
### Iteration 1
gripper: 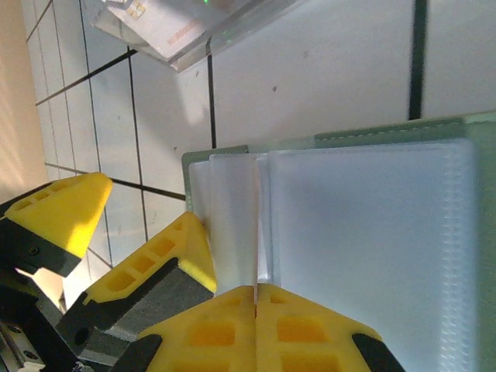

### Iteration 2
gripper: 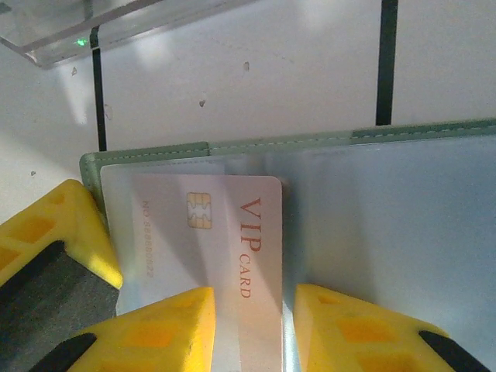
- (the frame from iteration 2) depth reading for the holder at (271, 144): 9.4cm
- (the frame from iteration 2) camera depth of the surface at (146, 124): 11.0cm
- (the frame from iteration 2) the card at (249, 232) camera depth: 9.3cm
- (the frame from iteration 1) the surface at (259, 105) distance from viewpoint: 13.6cm
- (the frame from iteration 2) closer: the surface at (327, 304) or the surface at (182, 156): the surface at (327, 304)
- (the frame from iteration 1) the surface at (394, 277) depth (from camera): 9.1cm
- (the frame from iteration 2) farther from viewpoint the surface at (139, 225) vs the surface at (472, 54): the surface at (139, 225)
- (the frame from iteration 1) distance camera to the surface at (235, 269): 13.8cm
